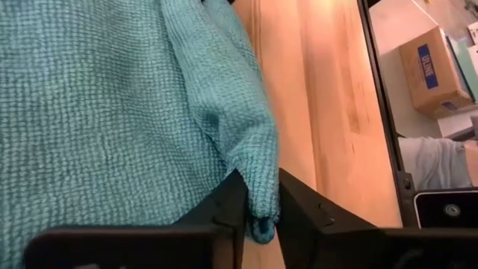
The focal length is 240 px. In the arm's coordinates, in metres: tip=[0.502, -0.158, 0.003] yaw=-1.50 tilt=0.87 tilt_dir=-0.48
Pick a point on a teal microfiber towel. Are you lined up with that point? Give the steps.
Teal microfiber towel: pixel (137, 116)
Where the gripper would land if it went straight down: (245, 183)
Offset right in the picture ≈ -0.056 m
Offset up in the picture ≈ 0.022 m
Picture right, in the arm's axes = (cos(yaw), sin(yaw)) = (cos(-1.50), sin(-1.50)) = (0.071, -0.997)
Picture up, in the arm's axes = (-sin(yaw), cos(yaw)) = (0.997, 0.071)
Move = offset right × picture right + offset up × picture up = -0.056 × (0.071, -0.997) + 0.022 × (0.997, 0.071) = (0.018, 0.057) m
Target = tip + move = (0.502, -0.158) + (0.018, 0.057) = (0.520, -0.101) m
Distance to move = √(0.018² + 0.057²) = 0.060 m
Lined up (within 0.02 m)? 0.060 ≥ 0.02, so no
